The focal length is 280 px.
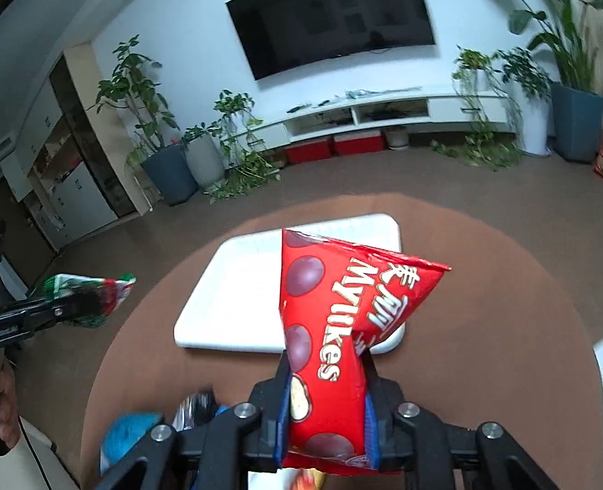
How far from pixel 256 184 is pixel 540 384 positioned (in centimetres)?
194.8

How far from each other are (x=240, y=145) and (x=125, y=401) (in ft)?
5.99

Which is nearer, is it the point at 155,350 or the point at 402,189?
the point at 155,350

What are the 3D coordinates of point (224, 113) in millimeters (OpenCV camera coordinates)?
(-554, -945, 1795)

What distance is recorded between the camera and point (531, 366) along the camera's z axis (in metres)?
0.16

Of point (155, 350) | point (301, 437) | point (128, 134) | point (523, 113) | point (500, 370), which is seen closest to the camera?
point (301, 437)

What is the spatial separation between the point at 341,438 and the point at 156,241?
2.09 meters

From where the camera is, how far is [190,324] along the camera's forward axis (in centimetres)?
32.1

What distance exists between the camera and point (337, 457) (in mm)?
76

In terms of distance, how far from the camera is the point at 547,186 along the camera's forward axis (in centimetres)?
107.0

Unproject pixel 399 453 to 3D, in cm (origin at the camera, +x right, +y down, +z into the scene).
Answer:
(2.5, 5.4, 5.5)

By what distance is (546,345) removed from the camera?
0.552 feet

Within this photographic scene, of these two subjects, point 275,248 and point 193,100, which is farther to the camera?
point 193,100

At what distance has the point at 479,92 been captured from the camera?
127.6 cm

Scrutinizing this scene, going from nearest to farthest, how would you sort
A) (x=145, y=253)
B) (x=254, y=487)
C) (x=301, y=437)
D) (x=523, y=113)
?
(x=301, y=437) < (x=254, y=487) < (x=523, y=113) < (x=145, y=253)

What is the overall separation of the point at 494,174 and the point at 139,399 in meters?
1.73

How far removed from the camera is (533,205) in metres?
0.99

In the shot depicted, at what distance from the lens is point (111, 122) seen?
2.09 m

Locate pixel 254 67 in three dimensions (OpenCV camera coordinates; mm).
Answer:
(-365, -1305, 1739)

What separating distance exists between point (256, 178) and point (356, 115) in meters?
0.80

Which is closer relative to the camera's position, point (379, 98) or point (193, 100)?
point (379, 98)

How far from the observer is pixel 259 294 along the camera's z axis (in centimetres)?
35.3

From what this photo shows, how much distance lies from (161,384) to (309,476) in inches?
8.51
